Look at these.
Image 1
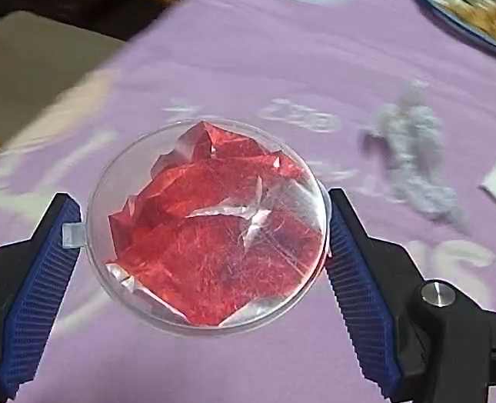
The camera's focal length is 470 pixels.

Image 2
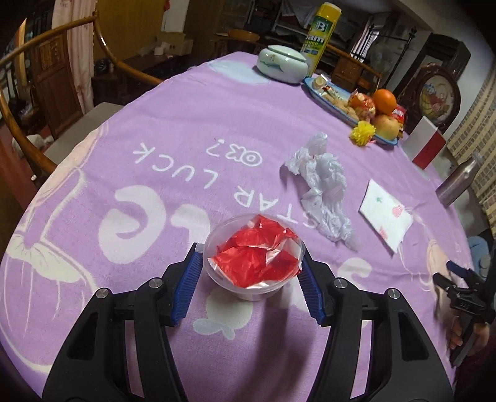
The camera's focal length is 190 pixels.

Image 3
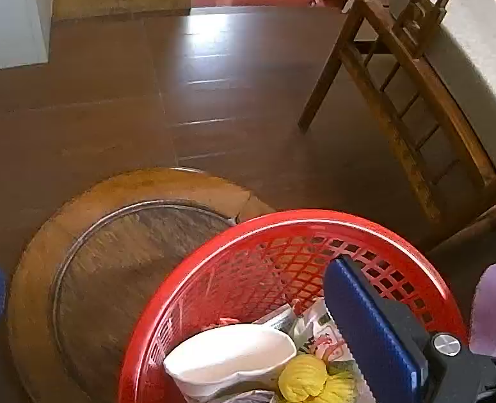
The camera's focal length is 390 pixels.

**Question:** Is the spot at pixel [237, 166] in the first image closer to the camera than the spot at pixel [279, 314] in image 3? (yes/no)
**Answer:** yes

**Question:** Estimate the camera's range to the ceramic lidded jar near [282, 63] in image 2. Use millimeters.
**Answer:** 378

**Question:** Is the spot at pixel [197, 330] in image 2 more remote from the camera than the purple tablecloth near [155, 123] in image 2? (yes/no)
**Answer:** no

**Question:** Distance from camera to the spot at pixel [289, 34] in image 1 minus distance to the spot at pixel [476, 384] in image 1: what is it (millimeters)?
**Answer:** 408

